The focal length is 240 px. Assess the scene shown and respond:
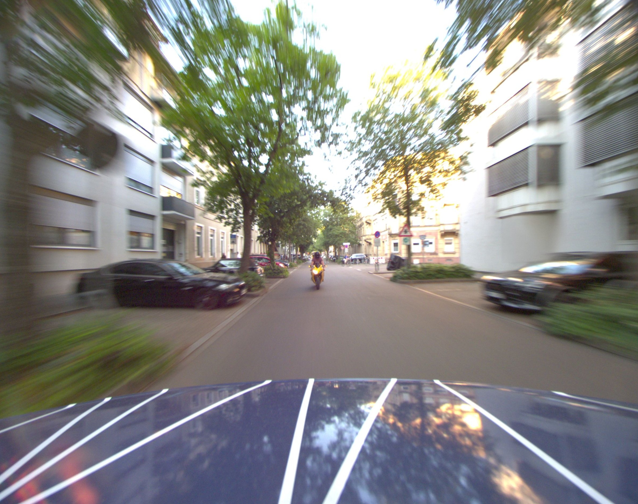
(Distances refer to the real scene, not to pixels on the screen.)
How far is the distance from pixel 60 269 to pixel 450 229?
117ft

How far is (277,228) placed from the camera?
16709mm

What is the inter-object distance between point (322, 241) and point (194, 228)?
208ft

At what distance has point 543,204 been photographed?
11.3 metres

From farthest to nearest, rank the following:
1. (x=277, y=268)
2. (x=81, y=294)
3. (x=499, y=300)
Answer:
(x=277, y=268)
(x=499, y=300)
(x=81, y=294)

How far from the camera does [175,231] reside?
1607 centimetres

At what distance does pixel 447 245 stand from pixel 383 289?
2544 cm

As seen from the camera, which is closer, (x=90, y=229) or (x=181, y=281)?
(x=90, y=229)

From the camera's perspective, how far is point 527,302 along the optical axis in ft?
18.8

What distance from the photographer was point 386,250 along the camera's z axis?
38.2 meters

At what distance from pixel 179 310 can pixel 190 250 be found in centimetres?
1177

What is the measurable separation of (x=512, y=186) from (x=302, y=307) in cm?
1226

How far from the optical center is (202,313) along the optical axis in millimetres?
6577

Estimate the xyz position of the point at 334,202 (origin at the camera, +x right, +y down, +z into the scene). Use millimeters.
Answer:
(1080, -3374, 16928)

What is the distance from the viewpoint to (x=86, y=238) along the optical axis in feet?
9.30

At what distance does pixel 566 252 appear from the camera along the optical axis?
11.0 metres

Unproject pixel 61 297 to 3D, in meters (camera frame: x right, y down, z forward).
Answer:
(-8.97, 1.60, 8.20)

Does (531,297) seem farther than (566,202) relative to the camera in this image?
No

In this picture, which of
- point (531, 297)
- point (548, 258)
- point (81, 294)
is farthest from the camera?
point (548, 258)

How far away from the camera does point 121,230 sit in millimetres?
10750

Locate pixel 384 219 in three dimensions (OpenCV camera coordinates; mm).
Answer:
(10383, -5156, 39422)

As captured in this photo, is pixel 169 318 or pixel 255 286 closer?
pixel 169 318

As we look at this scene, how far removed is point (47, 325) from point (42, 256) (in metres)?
3.45
